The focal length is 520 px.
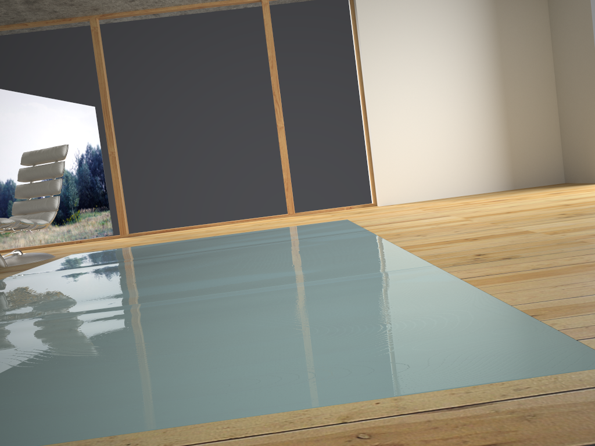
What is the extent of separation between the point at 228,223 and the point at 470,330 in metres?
4.71

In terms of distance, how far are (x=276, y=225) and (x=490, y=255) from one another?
2.98 metres

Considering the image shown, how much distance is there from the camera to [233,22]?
224 inches

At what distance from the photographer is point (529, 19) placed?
5658 millimetres

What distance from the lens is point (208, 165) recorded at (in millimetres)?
5749

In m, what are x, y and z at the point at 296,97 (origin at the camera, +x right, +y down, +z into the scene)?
(-0.01, -1.23, 5.75)

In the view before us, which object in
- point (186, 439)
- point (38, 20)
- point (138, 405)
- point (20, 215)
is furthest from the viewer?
point (38, 20)

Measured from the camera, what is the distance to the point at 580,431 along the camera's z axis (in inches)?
28.6

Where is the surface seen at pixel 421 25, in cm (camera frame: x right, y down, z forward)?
(135, -198, 562)

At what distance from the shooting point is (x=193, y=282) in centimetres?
232

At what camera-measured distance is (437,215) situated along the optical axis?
3.98 meters

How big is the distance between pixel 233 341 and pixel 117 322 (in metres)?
0.59

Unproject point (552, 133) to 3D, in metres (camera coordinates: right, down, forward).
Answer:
(2.83, -0.83, 5.73)

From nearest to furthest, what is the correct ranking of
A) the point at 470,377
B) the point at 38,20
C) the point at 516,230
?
the point at 470,377 < the point at 516,230 < the point at 38,20

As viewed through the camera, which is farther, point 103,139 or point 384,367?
point 103,139

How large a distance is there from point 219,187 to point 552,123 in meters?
3.78

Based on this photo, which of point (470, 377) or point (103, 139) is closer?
point (470, 377)

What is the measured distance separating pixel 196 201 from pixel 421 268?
4.10 metres

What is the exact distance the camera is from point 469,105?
18.6ft

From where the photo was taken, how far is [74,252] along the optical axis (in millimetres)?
4599

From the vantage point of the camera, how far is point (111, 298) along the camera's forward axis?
2185 mm

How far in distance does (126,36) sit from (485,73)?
13.0ft

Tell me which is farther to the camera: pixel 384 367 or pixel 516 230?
pixel 516 230
